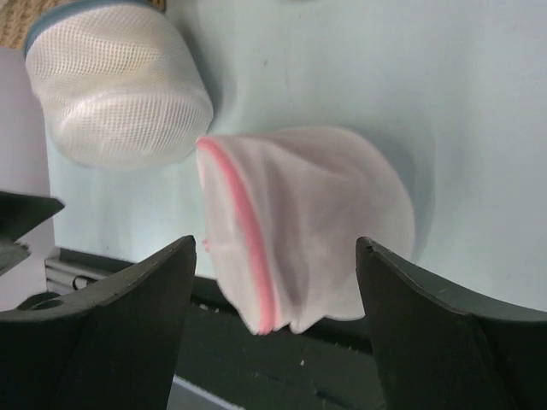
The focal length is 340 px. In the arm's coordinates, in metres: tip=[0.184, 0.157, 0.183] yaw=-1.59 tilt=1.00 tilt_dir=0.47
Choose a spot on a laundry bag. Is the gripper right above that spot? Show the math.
Laundry bag: pixel (118, 89)
Where the gripper would land: (352, 227)
Error right in the picture ≈ -0.203 m
Error up in the picture ≈ 0.115 m
Picture right, in the arm's axes = (cos(yaw), sin(yaw)) = (cos(-1.59), sin(-1.59)) = (-0.019, -1.000)
Picture up, in the arm's axes = (-sin(yaw), cos(yaw)) = (1.000, -0.019)
Move = error right × picture right + error up × picture up = -0.203 × (-0.019, -1.000) + 0.115 × (1.000, -0.019) = (0.119, 0.201) m
Target = tip + move = (0.184, 0.157) + (0.119, 0.201) = (0.303, 0.358) m
Length of the move = √(0.119² + 0.201²) = 0.234 m
Lined up (within 0.02 m)? 0.234 ≥ 0.02, so no
